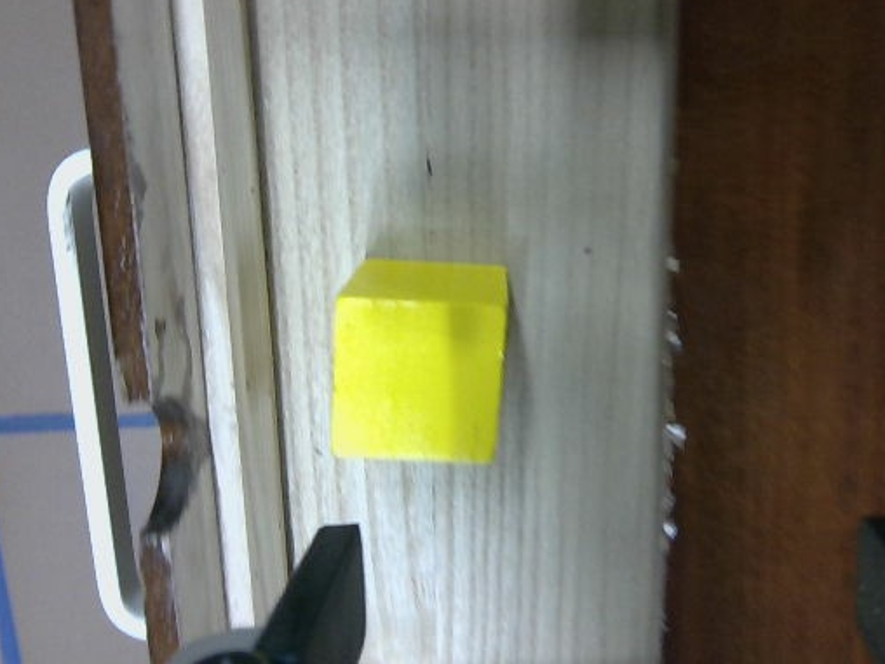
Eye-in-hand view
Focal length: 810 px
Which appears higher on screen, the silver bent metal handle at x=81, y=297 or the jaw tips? the silver bent metal handle at x=81, y=297
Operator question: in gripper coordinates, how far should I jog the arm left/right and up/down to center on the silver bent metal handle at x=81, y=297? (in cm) 15.3 cm left; 3.3 cm up
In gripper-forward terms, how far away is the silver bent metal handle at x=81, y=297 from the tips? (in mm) about 88 mm
